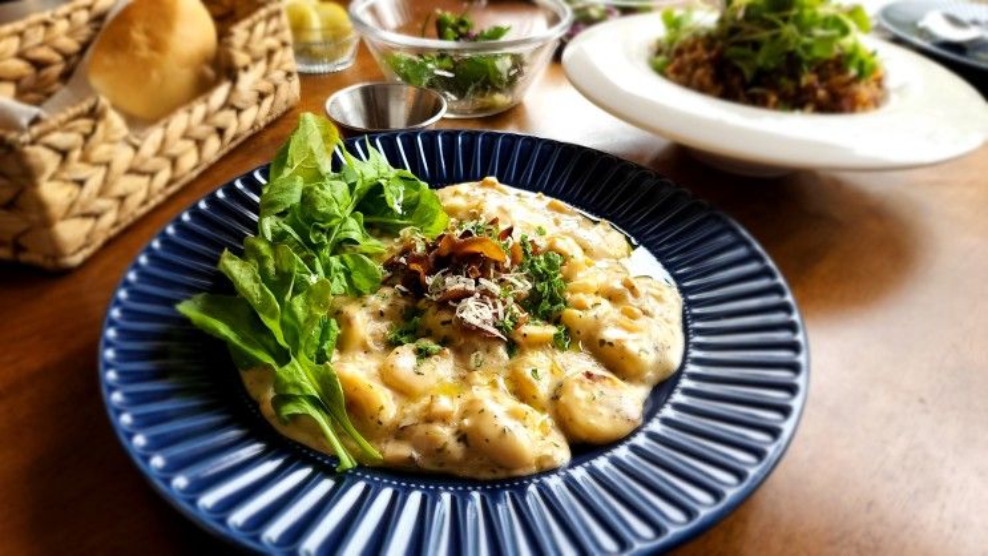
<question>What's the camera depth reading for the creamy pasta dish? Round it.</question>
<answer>42 centimeters</answer>
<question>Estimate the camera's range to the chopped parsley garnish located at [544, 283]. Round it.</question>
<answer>45 centimeters</answer>
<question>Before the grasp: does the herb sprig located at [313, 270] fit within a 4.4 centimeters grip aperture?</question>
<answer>No</answer>
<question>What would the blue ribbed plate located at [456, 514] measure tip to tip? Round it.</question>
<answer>26 centimeters</answer>
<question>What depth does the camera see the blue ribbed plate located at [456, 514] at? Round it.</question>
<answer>35 centimeters</answer>
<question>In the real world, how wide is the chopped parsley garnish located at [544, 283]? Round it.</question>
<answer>2 centimeters</answer>
